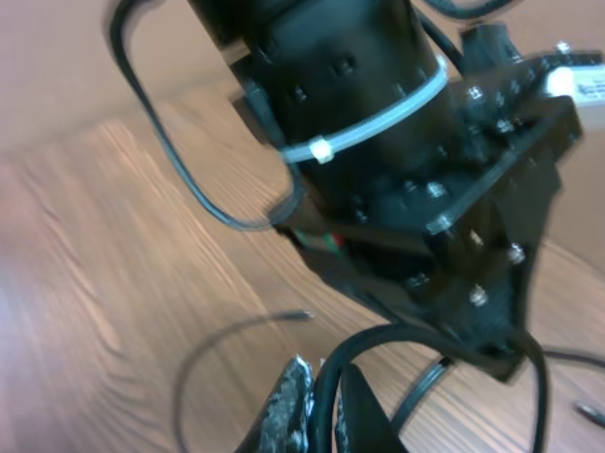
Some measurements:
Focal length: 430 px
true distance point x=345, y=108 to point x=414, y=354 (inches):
16.8
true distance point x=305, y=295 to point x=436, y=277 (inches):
17.4
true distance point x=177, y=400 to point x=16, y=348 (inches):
8.3
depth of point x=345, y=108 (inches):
4.4
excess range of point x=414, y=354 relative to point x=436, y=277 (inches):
14.8
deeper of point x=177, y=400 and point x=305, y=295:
point x=305, y=295
